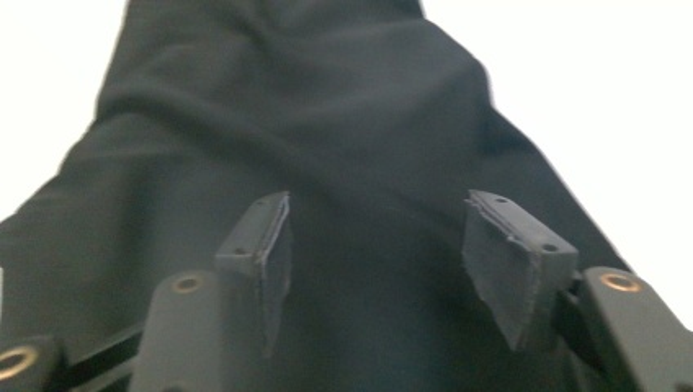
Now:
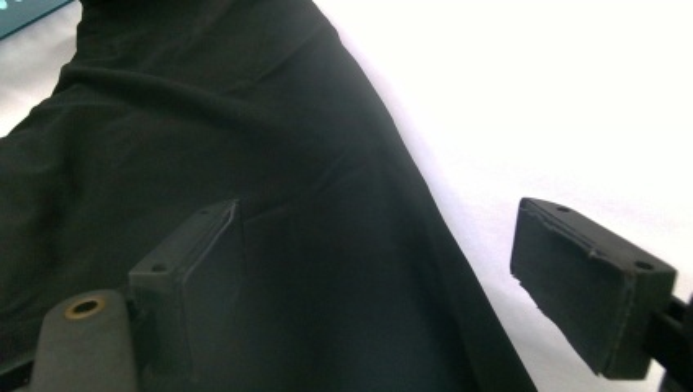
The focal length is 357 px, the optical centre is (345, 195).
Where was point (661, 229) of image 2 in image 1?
out of view
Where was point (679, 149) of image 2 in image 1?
out of view
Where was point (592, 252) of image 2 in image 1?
on the gripper
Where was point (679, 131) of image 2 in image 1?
out of view
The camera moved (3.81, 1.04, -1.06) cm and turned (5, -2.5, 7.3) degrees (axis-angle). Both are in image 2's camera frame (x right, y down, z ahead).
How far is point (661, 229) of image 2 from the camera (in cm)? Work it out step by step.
In image 1: out of view, so can't triangulate
Depth by eye: about 12.5 cm
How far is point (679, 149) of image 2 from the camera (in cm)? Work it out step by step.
In image 1: out of view, so can't triangulate
Depth by eye: about 14.1 cm
